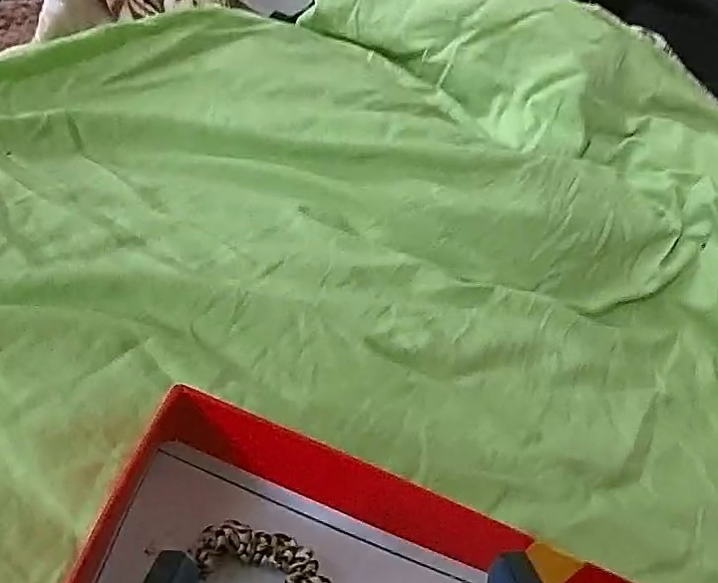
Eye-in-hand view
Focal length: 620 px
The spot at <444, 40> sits 479 millimetres from the camera.
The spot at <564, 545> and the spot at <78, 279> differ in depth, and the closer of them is the spot at <78, 279>.
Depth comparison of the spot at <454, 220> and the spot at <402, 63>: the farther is the spot at <402, 63>.
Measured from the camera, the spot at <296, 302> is 259 millimetres away.
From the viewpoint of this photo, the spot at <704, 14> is 539 millimetres away.
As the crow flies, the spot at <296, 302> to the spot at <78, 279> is 93 millimetres.
